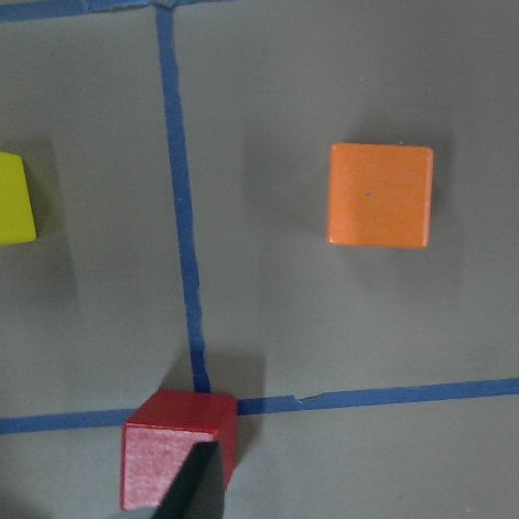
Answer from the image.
If the image is given a quarter turn counterclockwise, would the yellow block located at x=7, y=214 end up below or above the red block located at x=175, y=419?
=> Below.
Would panning the wrist camera slightly left bring the yellow block located at x=7, y=214 nearer the image centre?
=> Yes.
